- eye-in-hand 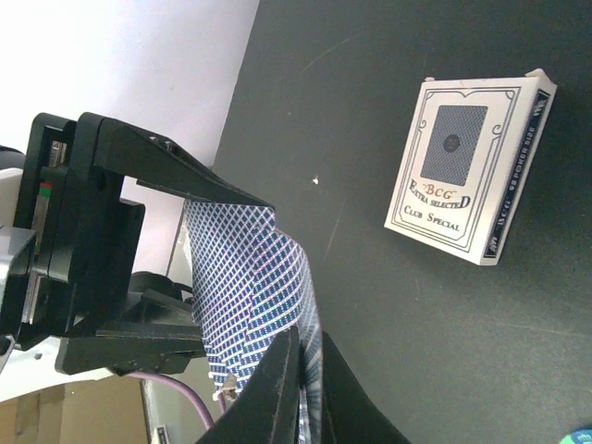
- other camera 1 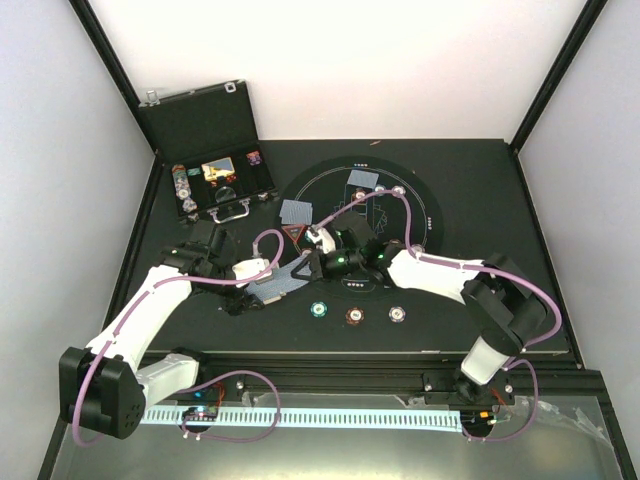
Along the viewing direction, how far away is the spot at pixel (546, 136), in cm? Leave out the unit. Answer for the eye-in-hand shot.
16.9
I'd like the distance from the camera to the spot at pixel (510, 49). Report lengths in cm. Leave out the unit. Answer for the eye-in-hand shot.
18.6
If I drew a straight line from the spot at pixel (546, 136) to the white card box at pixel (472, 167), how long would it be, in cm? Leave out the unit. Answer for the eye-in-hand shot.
3.5
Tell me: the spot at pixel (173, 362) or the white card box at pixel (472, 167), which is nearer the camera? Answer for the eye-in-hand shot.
white card box at pixel (472, 167)
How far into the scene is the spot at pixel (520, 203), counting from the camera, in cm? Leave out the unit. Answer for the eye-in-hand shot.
17.7
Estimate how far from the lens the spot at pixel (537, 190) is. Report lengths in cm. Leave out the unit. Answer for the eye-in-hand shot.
17.0
